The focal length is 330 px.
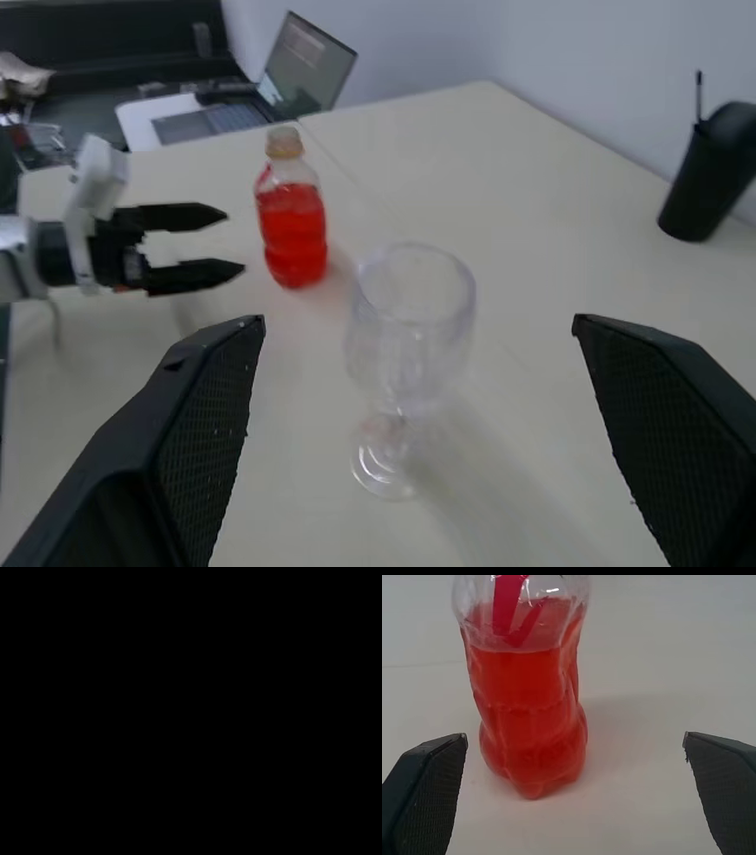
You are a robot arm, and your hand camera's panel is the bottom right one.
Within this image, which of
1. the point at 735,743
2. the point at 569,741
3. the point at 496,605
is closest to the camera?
the point at 735,743

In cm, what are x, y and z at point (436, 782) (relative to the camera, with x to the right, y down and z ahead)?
(-3.1, 1.6, 7.4)

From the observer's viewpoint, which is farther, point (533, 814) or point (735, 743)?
point (533, 814)

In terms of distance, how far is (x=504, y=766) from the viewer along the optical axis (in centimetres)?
16.3

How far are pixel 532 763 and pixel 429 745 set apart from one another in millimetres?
82

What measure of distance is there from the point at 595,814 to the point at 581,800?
12 mm

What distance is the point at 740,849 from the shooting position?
77 mm

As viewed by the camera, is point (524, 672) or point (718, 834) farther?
point (524, 672)

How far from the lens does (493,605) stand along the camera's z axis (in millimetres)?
123

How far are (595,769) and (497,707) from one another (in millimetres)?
77

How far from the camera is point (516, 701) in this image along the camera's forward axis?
14.2 cm

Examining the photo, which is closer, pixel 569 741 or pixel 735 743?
pixel 735 743

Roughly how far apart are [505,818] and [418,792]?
0.11 metres

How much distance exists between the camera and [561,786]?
185mm

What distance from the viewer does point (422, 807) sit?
6.6 cm

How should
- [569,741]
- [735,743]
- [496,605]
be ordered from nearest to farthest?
[735,743]
[496,605]
[569,741]

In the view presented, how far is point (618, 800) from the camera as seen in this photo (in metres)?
0.18

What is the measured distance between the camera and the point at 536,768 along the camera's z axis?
164mm

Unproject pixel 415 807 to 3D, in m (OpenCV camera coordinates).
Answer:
(-0.031, 0.019, 0.063)

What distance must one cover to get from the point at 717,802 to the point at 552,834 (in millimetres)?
96

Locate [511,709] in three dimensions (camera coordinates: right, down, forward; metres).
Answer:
(-0.026, -0.003, 0.144)

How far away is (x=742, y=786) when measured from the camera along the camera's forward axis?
7.5 cm

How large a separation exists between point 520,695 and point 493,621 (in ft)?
0.11
